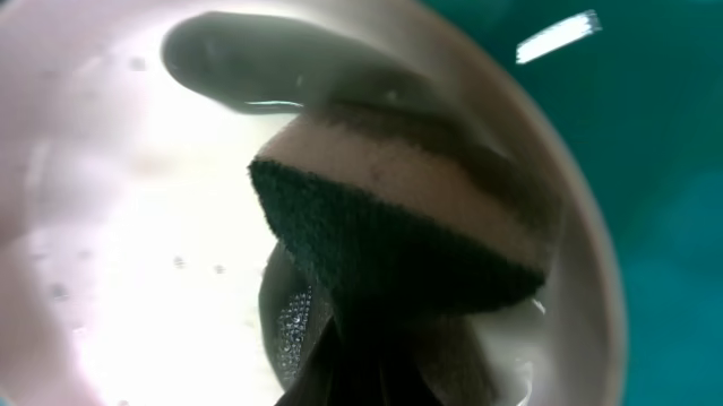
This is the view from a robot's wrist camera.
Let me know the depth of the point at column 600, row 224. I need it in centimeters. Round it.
~8 cm
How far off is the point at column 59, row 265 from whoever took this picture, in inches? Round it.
~5 in
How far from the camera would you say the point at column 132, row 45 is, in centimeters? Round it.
~9 cm
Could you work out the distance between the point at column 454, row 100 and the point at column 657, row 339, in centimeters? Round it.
~8 cm
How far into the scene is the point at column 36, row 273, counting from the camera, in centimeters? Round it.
~12 cm
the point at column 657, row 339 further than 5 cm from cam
yep
